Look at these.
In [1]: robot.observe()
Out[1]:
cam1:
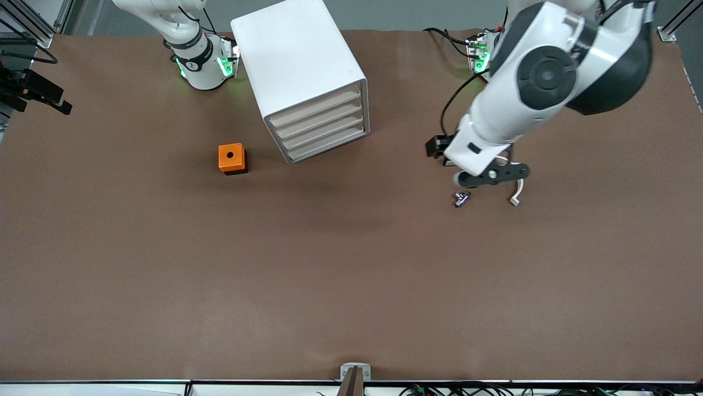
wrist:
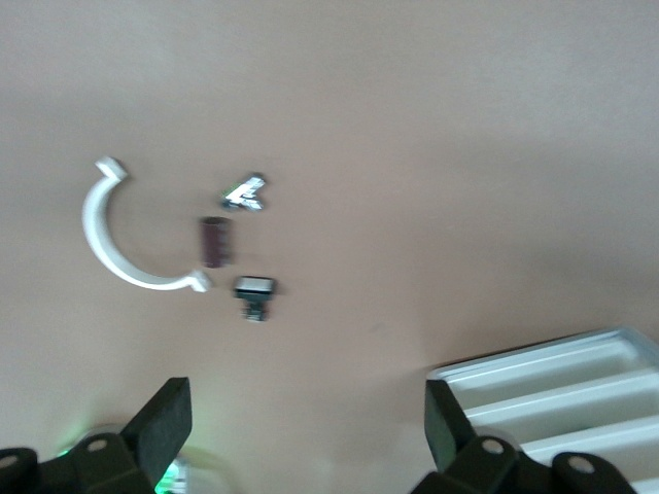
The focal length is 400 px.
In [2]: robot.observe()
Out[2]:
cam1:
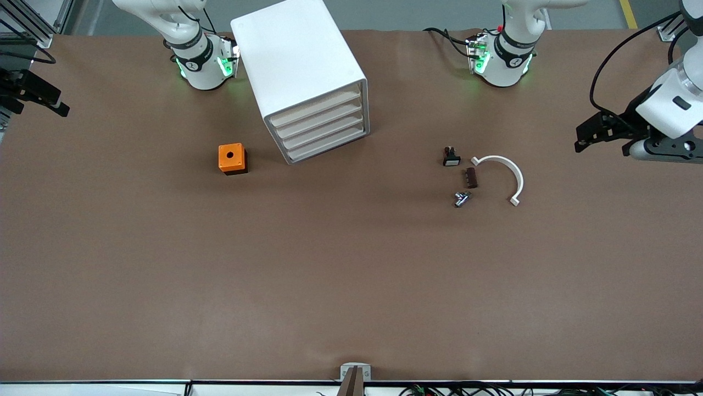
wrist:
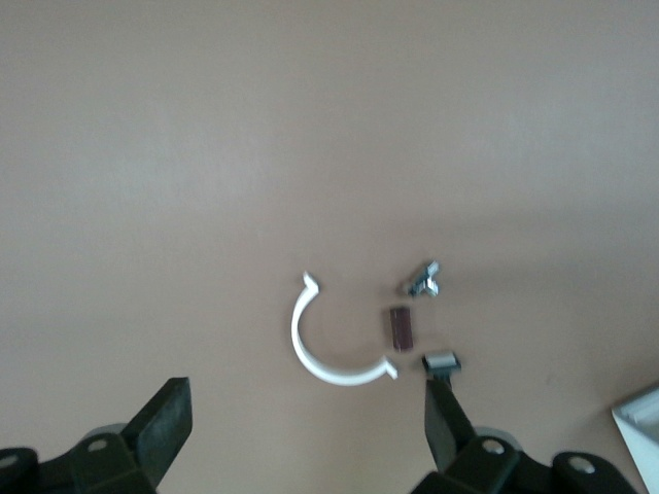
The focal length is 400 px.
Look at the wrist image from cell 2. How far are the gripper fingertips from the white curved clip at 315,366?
43.2 centimetres.
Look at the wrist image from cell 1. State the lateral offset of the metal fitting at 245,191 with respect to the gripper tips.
9.6 centimetres to the left.
